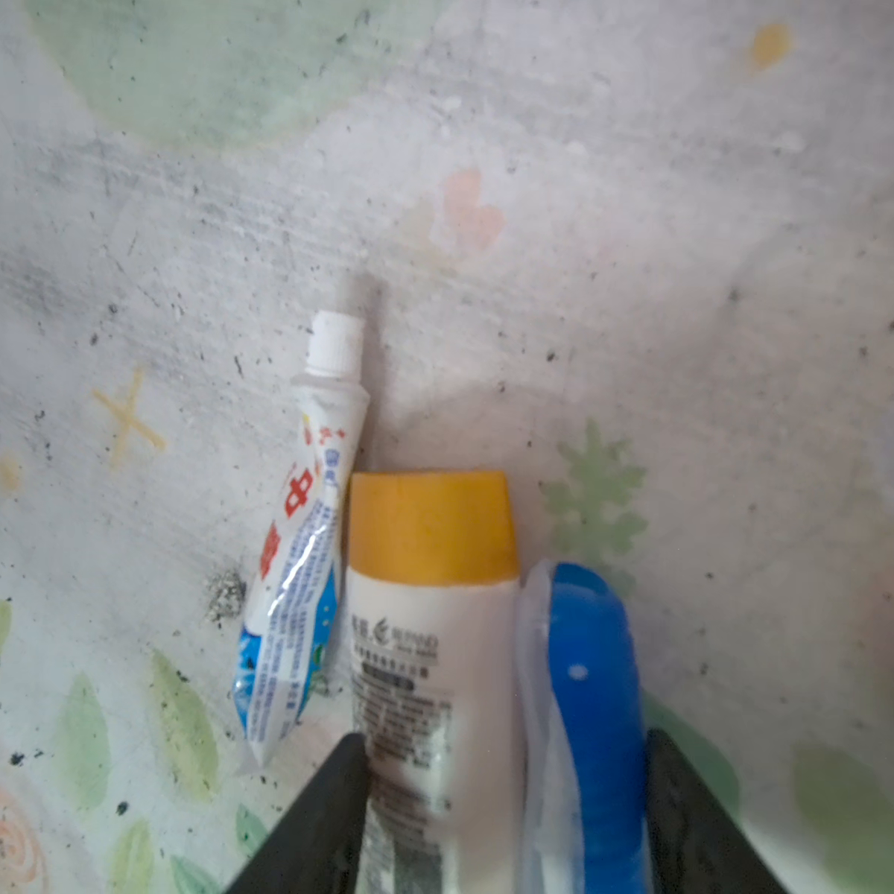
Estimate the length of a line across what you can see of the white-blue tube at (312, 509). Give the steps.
True size ~ 10.3 cm
Edges: (258, 764), (354, 314)
Size in pixels = sqrt((354 - 258)**2 + (764 - 314)**2) = 460 px
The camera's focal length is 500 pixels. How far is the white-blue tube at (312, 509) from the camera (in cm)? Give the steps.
Distance = focal length * true size / size in pixels = 500 * 10.3 / 460 = 11.2 cm
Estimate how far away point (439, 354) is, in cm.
11.2
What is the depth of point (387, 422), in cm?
11.9
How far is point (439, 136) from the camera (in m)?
0.11
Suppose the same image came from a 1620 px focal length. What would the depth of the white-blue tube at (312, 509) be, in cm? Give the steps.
Distance = focal length * true size / size in pixels = 1620 * 10.3 / 460 = 36.3 cm
